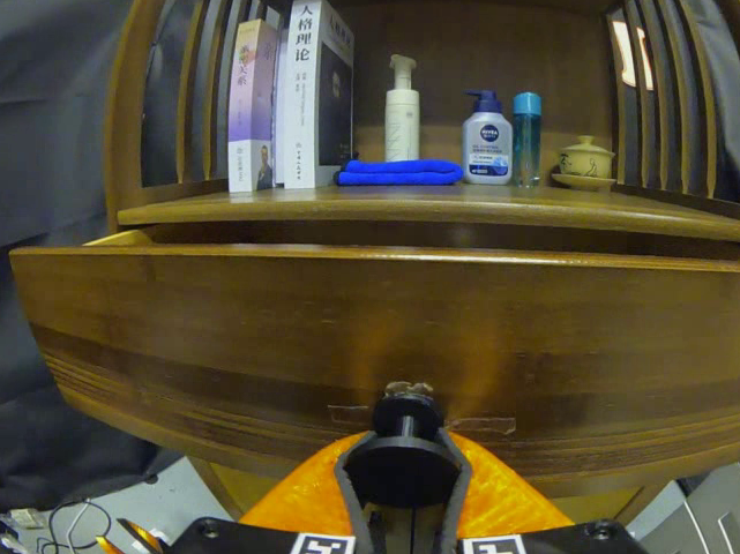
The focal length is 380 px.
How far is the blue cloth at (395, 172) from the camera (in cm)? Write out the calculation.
True size ≈ 13.3 cm
Opposite edges: (339, 172), (462, 172)
Size in the image = 462 - 339 = 123 px
Depth = focal length * true size / size in the image = 380 * 13.3 / 123 = 41.1 cm
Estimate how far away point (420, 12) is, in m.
0.438
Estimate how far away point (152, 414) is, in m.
0.154
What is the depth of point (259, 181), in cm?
38.1
